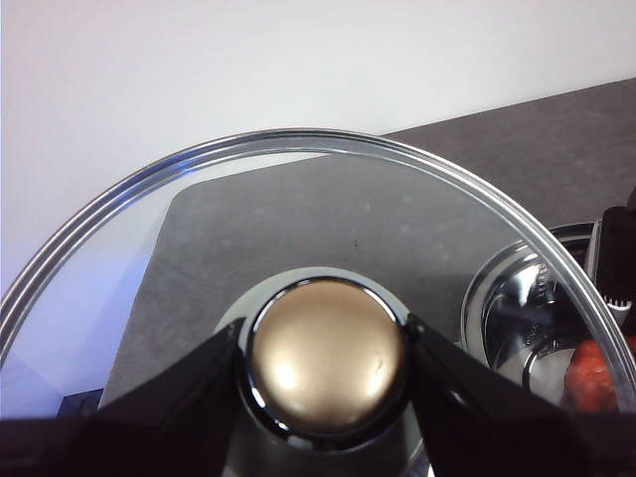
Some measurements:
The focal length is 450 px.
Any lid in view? Yep.
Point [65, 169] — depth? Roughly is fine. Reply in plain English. From where the picture was taken, point [65, 169] is about 862 millimetres away.
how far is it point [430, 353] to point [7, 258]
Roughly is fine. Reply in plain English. Point [430, 353] and point [7, 258] sit about 1143 millimetres from each other.
